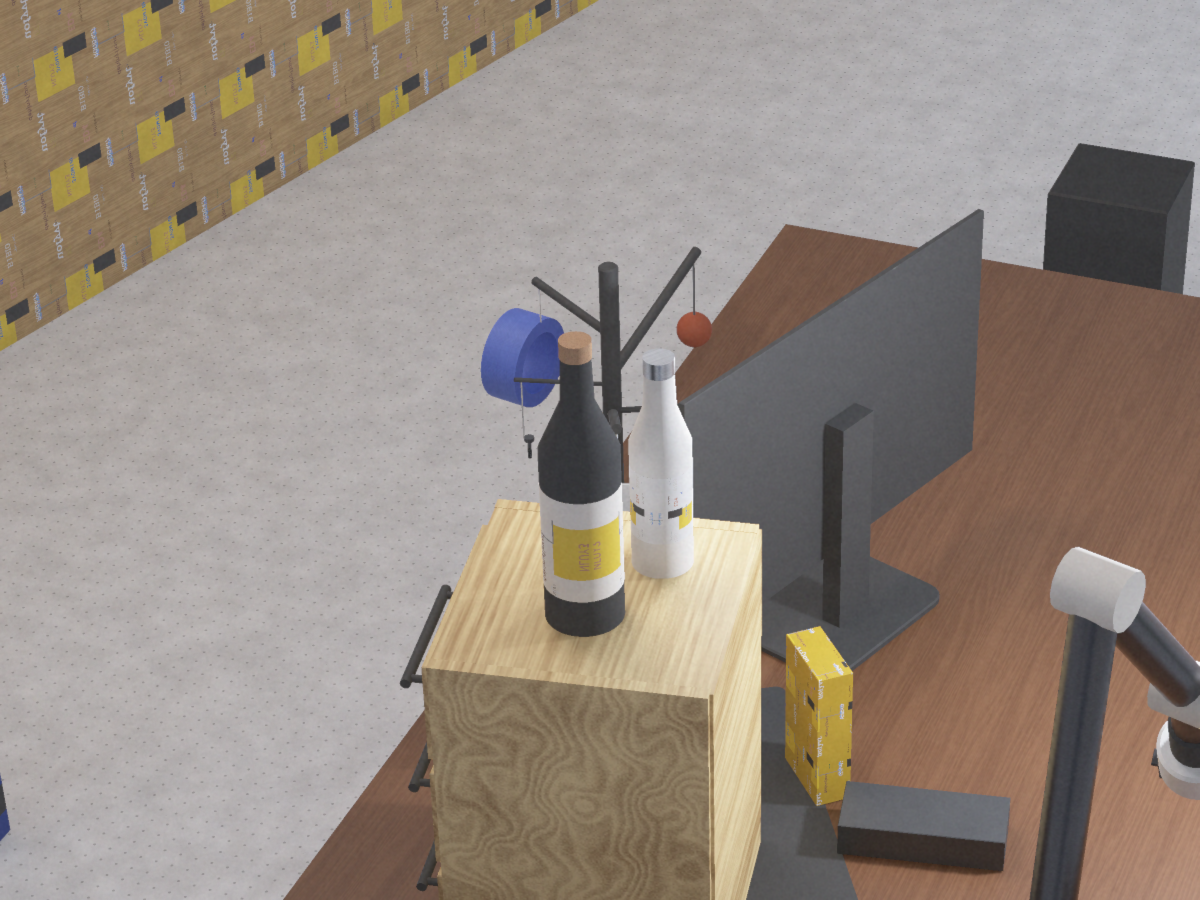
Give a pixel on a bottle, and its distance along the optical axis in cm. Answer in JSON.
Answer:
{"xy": [660, 475], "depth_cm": 277.9}

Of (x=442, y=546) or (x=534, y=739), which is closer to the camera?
(x=534, y=739)

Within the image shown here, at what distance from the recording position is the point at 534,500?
5077 mm

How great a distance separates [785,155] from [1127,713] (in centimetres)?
295.5

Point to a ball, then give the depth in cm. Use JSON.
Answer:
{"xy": [694, 329], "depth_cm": 353.7}

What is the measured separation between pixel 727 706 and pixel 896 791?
0.41 metres

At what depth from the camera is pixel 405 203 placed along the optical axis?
5.97 metres

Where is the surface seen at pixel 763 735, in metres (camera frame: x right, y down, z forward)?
(0.180, 0.315, 3.276)

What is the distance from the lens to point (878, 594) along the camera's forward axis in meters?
3.47

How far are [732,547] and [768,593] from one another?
449mm

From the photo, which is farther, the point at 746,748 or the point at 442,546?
the point at 442,546

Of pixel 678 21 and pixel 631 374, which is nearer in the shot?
pixel 631 374

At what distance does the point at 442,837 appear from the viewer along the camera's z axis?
284.9cm

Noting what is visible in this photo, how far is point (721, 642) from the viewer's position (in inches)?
108.58

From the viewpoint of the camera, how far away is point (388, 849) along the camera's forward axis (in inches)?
123.46

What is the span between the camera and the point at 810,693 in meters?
3.11

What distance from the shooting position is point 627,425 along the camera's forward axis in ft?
17.28

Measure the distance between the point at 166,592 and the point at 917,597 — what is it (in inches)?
70.25

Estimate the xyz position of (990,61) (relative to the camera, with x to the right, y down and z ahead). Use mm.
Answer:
(846, -842, 6437)
